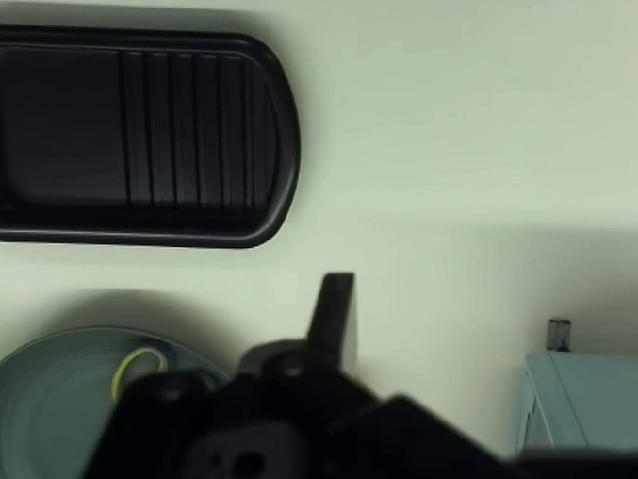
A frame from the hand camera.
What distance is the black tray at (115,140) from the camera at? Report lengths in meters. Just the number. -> 0.529
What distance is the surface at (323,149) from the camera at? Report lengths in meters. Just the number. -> 0.513
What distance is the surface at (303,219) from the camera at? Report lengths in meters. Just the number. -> 0.532
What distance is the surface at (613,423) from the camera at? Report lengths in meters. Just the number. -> 0.420
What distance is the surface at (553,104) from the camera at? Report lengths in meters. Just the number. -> 0.481
